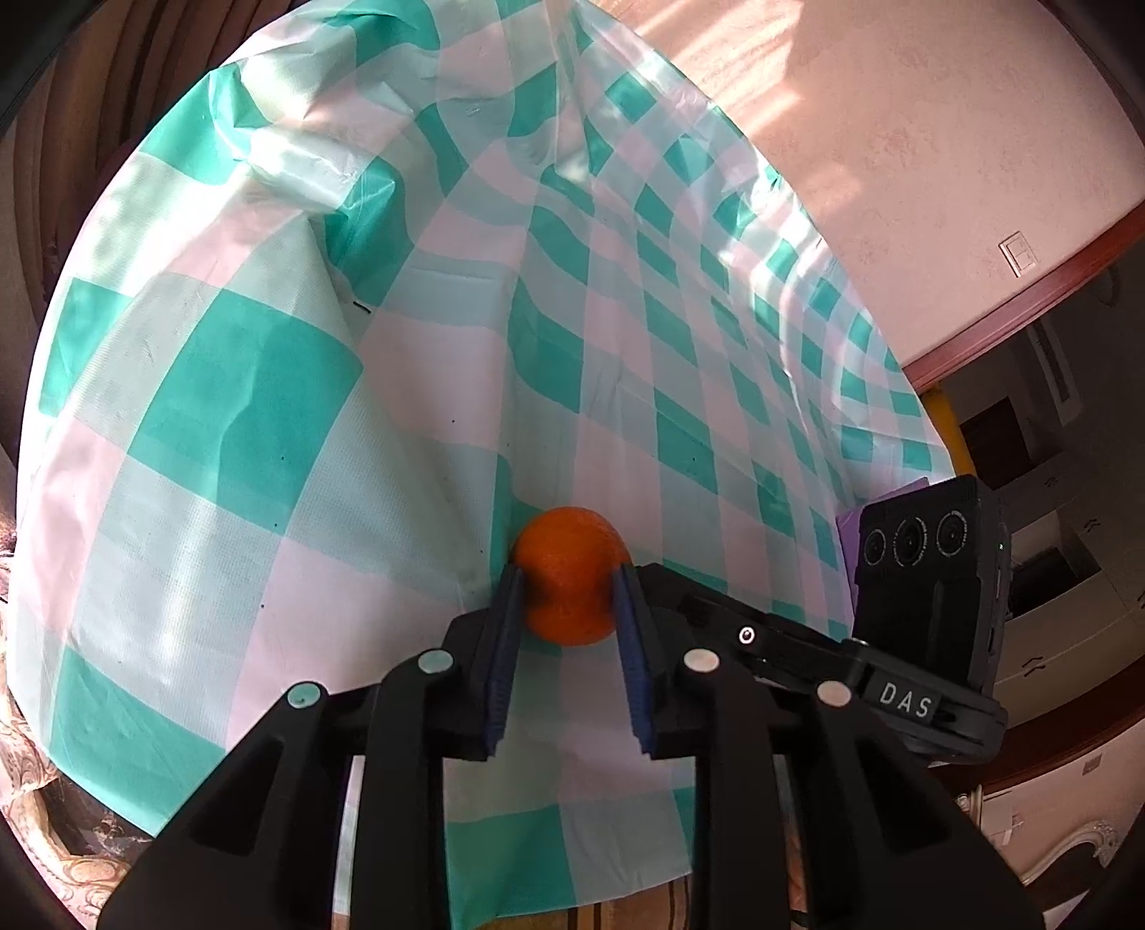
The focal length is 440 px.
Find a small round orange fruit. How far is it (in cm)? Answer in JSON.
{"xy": [570, 550], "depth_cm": 12.6}
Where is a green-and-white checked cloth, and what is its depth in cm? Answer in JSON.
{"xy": [435, 272], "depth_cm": 18.6}
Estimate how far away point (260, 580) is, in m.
0.084
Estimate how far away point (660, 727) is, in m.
0.063
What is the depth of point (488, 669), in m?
0.077
